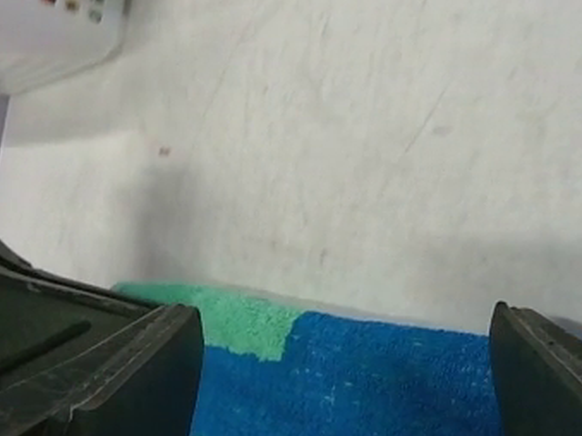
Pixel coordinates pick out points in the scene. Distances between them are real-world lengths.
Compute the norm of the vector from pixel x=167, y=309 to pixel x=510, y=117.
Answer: roughly 9.5 centimetres
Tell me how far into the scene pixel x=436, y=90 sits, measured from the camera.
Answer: roughly 18.9 centimetres
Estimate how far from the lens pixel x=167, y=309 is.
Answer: roughly 13.8 centimetres
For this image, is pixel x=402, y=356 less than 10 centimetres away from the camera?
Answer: no
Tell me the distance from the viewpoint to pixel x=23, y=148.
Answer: roughly 58.6 centimetres
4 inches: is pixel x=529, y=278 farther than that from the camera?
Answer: yes
